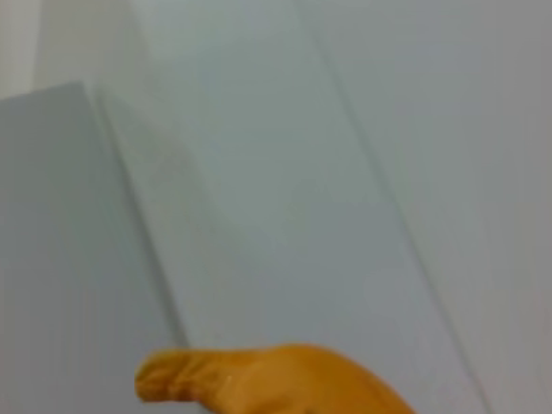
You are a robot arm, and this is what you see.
Q1. What's the z-distance of the point at (x=126, y=194) from the camera? [centimetres] Number only.
A1. 143.4

Q2. how far the point at (x=464, y=249) from the point at (x=277, y=175)
[centimetres] Number only.
A2. 28.2

Q3. Say the depth of the point at (x=342, y=60). [centimetres] Number only.
A3. 69.4

Q4. Which is at less depth: the point at (x=334, y=310) or the point at (x=464, y=249)?
A4. point at (x=464, y=249)

Q5. From this vantage point, how far off is the point at (x=95, y=114)? [centimetres] Number only.
A5. 147.2

Q6. Roughly how far is the point at (x=126, y=194) from the point at (x=342, y=60) in the actual scene? [centimetres] Number only.
A6. 81.2

Q7. Which of the point at (x=277, y=175) and the point at (x=238, y=315) is at the greater distance from the camera?
A7. point at (x=238, y=315)

